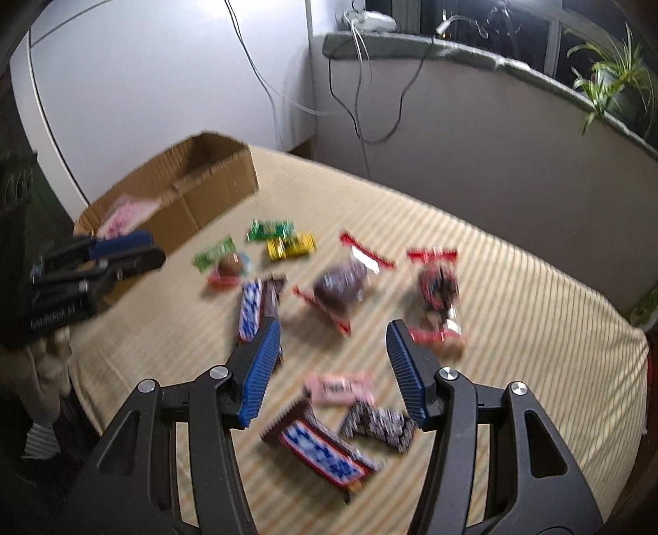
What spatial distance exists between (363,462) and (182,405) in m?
0.116

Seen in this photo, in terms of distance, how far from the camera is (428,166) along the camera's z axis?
0.570 m

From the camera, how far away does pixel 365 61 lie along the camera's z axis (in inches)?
17.86

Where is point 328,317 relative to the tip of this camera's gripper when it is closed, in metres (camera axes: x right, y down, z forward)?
(-0.003, 0.010, 0.076)

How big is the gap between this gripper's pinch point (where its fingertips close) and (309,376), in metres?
0.070

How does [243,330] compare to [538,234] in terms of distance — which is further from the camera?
[538,234]

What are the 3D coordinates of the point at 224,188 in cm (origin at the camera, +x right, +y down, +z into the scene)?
(-12.6, -8.4, 27.2)

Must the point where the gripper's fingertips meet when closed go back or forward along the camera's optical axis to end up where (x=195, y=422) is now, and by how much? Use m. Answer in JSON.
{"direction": "back", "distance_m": 0.079}

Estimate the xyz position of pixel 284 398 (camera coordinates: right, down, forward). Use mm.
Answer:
(-34, 101, 163)

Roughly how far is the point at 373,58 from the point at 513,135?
1.165 ft

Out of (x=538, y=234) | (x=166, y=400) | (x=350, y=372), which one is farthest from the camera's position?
(x=538, y=234)

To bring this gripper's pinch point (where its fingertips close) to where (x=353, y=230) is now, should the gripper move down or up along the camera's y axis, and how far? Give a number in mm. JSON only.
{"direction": "up", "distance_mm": 68}

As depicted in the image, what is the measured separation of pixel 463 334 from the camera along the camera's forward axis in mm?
183

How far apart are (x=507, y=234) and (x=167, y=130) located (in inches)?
31.44

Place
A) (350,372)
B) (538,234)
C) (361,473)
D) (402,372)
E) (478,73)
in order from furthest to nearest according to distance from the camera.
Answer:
(538,234), (478,73), (350,372), (361,473), (402,372)

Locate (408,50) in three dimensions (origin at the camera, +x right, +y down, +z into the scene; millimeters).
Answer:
(164, -449, 384)

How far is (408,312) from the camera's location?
0.202m

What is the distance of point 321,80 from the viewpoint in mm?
557

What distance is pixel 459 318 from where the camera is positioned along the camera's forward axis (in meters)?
0.179

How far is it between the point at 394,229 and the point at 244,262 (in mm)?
158

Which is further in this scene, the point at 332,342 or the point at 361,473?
the point at 332,342

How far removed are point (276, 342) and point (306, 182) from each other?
0.836 feet

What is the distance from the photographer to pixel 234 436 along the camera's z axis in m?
0.141

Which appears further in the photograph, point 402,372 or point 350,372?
point 350,372

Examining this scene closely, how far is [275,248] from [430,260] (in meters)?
0.143

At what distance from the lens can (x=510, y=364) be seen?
0.526 ft

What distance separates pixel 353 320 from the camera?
0.664ft
